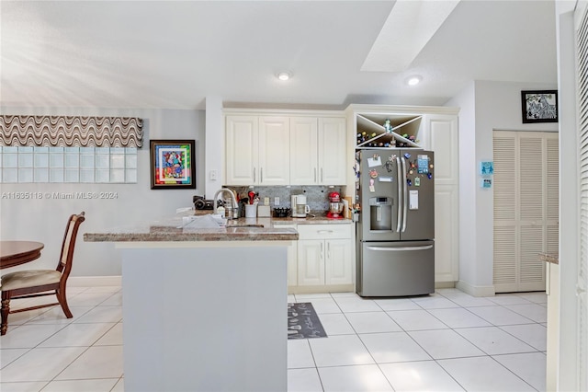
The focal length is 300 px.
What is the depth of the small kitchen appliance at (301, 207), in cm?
400.4
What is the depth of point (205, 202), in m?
3.576
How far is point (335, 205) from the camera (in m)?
4.055
